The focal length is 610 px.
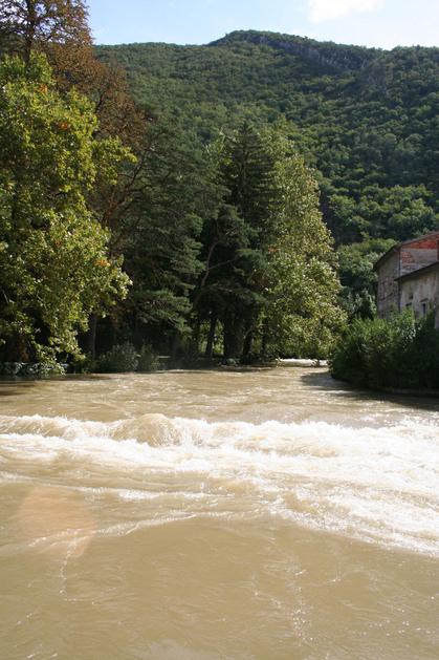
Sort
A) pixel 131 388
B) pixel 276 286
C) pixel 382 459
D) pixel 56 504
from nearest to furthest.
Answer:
pixel 56 504 < pixel 382 459 < pixel 131 388 < pixel 276 286

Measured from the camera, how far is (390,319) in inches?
845

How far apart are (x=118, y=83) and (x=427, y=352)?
17899 mm

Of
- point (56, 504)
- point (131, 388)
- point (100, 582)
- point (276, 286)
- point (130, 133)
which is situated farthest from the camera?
point (276, 286)

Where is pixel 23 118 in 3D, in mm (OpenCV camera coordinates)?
(-5930, -6405, 18469)

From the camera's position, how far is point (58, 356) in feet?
87.4

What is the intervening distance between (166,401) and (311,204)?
1143 inches

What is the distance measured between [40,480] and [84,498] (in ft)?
3.34

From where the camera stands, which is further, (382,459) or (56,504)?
(382,459)

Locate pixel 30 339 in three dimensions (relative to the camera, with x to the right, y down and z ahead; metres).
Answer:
(-6.51, 0.33, 21.06)

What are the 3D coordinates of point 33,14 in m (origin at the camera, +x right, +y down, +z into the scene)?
(-7.13, -12.06, 23.34)

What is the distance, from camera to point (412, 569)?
4566mm

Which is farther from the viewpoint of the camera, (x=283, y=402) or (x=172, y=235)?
(x=172, y=235)

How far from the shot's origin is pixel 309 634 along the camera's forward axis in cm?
356

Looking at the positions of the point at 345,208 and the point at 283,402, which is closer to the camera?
the point at 283,402

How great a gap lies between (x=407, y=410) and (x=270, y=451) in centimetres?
702

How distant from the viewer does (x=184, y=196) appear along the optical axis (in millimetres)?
30328

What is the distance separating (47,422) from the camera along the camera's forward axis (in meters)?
10.7

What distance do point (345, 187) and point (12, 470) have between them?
68803 mm

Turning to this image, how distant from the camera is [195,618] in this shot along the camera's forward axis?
3.72 m

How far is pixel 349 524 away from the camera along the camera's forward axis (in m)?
5.57

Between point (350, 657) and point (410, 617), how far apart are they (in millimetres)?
684

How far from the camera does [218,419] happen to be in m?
12.8
